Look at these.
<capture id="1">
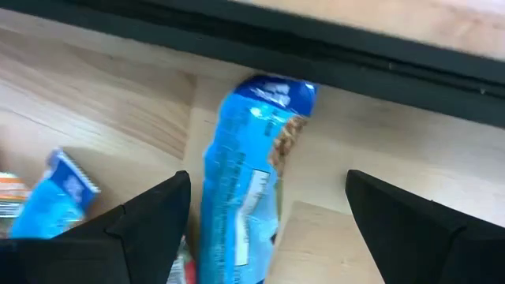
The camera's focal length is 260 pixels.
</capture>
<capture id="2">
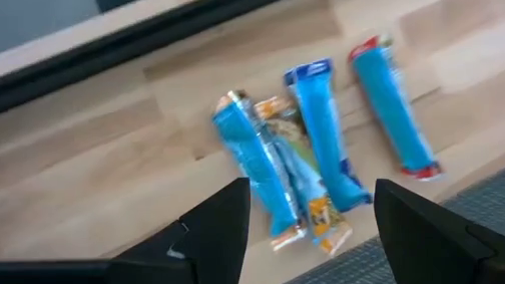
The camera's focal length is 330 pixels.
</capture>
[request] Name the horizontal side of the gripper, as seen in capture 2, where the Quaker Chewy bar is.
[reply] right
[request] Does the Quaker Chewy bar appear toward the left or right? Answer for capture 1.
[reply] left
